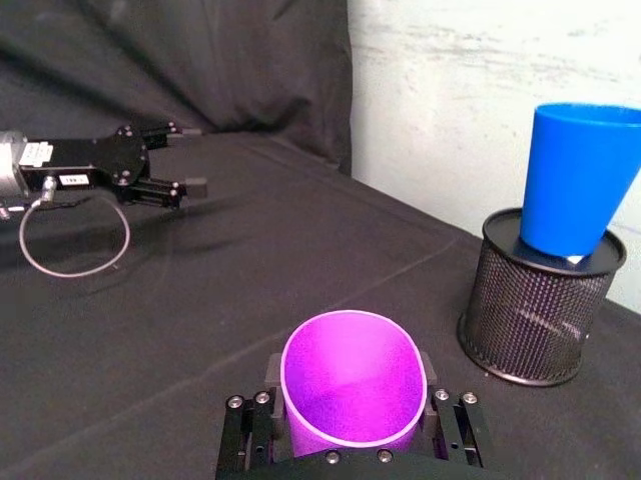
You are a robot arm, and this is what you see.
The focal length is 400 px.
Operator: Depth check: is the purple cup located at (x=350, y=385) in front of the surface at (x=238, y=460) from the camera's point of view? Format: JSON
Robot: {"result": false}
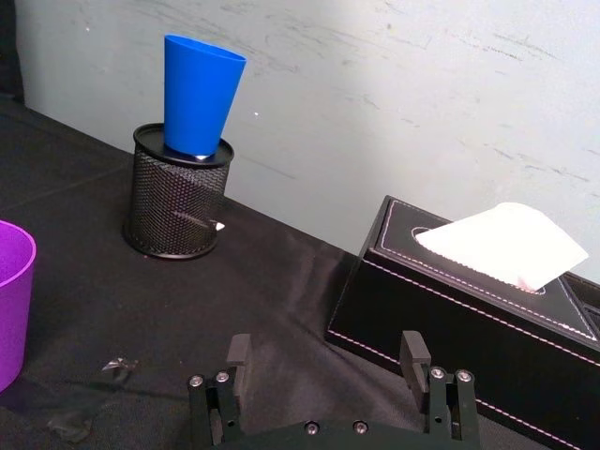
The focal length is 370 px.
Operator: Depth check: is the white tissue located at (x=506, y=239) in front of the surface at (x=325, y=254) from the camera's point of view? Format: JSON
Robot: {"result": true}
